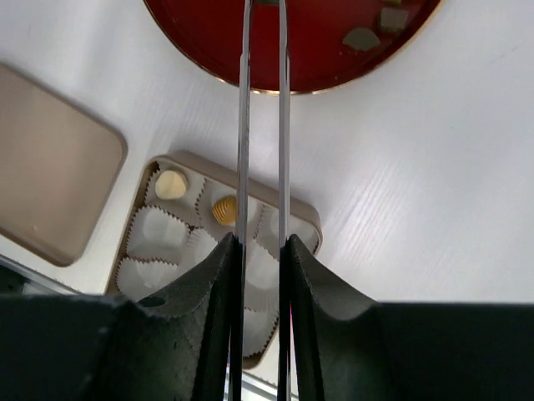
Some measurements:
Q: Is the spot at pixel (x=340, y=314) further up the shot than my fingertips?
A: No.
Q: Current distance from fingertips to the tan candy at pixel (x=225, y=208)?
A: 7.8 inches.
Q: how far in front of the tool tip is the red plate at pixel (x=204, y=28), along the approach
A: Looks like 9.8 inches.
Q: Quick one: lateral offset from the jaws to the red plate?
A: It comes to 2.4 inches to the left.
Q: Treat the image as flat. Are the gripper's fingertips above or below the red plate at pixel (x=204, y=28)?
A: The gripper's fingertips appear below the red plate at pixel (x=204, y=28) in the image.
